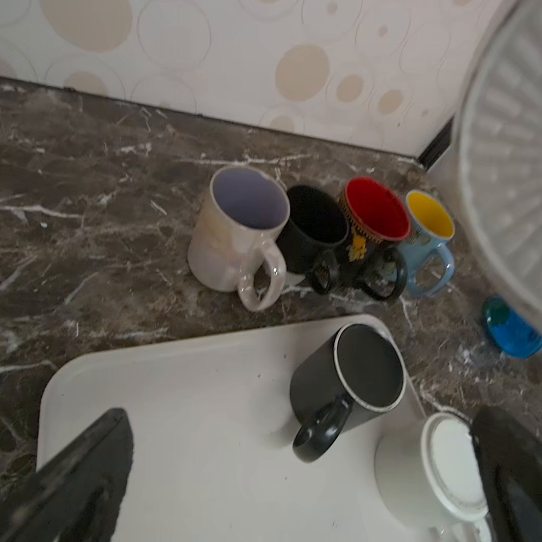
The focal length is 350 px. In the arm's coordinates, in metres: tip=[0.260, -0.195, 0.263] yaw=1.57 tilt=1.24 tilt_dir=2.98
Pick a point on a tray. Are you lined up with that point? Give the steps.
Tray: pixel (221, 481)
Going straight down, the gripper lands at: (157, 525)
Gap right in the image ≈ 0.045 m
Gap up in the image ≈ 0.030 m
Image right, in the arm's axes = (cos(yaw), sin(yaw)) = (cos(1.57), sin(1.57)) = (0.001, 1.000)
Image up, in the arm's axes = (-sin(yaw), cos(yaw)) = (-1.000, 0.001)
Move = gap right · image right + gap up · image up = 0.045 · (0.001, 1.000) + 0.030 · (-1.000, 0.001) = (-0.030, 0.045) m
Goal = tip + move = (0.260, -0.195) + (-0.030, 0.045) = (0.230, -0.150) m
Length of the move = √((-0.030)² + 0.045²) = 0.054 m
Lined up (within 0.02 m)? 0.054 ≥ 0.02, so no
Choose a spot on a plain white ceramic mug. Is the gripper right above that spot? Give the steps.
Plain white ceramic mug: pixel (244, 211)
Going straight down, the gripper lands at: (157, 525)
Gap right in the image ≈ 0.018 m
Gap up in the image ≈ 0.266 m
Image right, in the arm's axes = (cos(yaw), sin(yaw)) = (cos(1.57), sin(1.57)) = (0.001, 1.000)
Image up, in the arm's axes = (-sin(yaw), cos(yaw)) = (-1.000, 0.001)
Move = gap right · image right + gap up · image up = 0.018 · (0.001, 1.000) + 0.266 · (-1.000, 0.001) = (-0.266, 0.018) m
Goal = tip + move = (0.260, -0.195) + (-0.266, 0.018) = (-0.006, -0.177) m
Length of the move = √((-0.266)² + 0.018²) = 0.267 m
Lined up (within 0.02 m)? 0.267 ≥ 0.02, so no
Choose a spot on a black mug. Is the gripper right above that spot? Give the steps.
Black mug: pixel (351, 380)
Going straight down, the gripper lands at: (157, 525)
Gap right in the image ≈ 0.126 m
Gap up in the image ≈ 0.090 m
Image right, in the arm's axes = (cos(yaw), sin(yaw)) = (cos(1.57), sin(1.57)) = (0.001, 1.000)
Image up, in the arm's axes = (-sin(yaw), cos(yaw)) = (-1.000, 0.001)
Move = gap right · image right + gap up · image up = 0.126 · (0.001, 1.000) + 0.090 · (-1.000, 0.001) = (-0.090, 0.126) m
Goal = tip + move = (0.260, -0.195) + (-0.090, 0.126) = (0.170, -0.069) m
Length of the move = √((-0.090)² + 0.126²) = 0.155 m
Lined up (within 0.02 m)? 0.155 ≥ 0.02, so no
